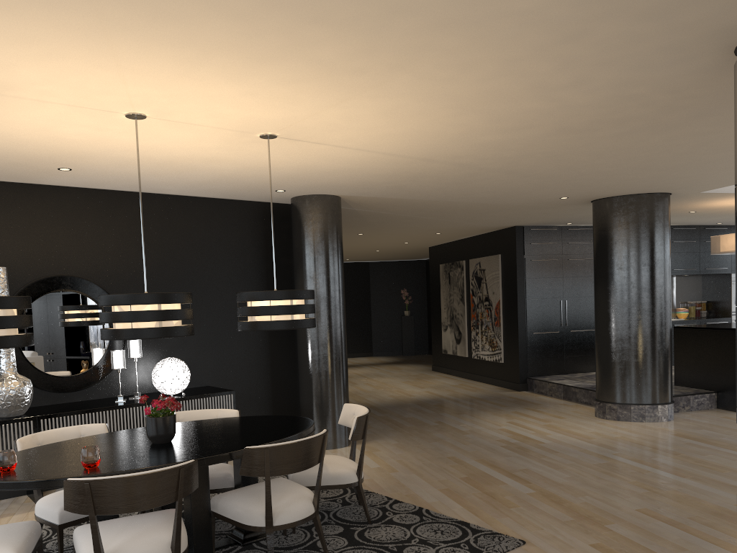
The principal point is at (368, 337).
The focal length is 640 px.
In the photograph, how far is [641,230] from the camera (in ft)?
24.8

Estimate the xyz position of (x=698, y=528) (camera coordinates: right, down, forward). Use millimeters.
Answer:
(2185, 1263, 4207)

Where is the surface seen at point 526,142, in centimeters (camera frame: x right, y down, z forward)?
(120, -147, 482)

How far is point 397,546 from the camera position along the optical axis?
160 inches

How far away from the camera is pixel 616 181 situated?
662 centimetres

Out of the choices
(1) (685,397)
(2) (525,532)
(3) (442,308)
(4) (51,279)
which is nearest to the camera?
(2) (525,532)

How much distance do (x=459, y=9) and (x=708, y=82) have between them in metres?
1.86

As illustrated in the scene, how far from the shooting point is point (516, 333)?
10561 millimetres

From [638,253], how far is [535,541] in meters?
4.71

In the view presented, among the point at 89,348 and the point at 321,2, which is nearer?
the point at 321,2

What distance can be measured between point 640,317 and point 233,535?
5578mm

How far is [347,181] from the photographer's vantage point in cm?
609

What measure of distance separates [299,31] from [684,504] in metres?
4.15

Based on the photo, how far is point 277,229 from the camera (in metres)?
7.17

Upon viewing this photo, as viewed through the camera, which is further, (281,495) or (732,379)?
(732,379)

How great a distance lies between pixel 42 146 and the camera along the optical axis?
14.4ft

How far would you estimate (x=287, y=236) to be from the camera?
7.26 meters

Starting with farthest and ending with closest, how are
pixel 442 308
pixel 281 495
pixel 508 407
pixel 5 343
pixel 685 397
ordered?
pixel 442 308 > pixel 508 407 > pixel 685 397 > pixel 281 495 > pixel 5 343

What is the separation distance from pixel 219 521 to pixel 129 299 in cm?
192

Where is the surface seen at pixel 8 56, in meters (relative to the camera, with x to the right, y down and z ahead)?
(-1.61, -1.26, 2.84)

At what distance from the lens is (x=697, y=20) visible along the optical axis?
108 inches

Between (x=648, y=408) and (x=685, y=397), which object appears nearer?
(x=648, y=408)

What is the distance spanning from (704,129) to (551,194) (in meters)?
2.75
